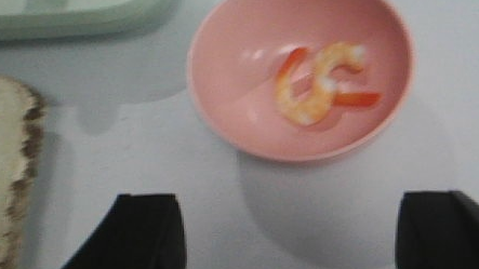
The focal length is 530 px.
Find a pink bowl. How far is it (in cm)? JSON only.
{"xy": [284, 12], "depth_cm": 35.8}
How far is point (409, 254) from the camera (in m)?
0.10
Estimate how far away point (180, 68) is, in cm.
39.5
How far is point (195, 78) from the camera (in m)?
0.32
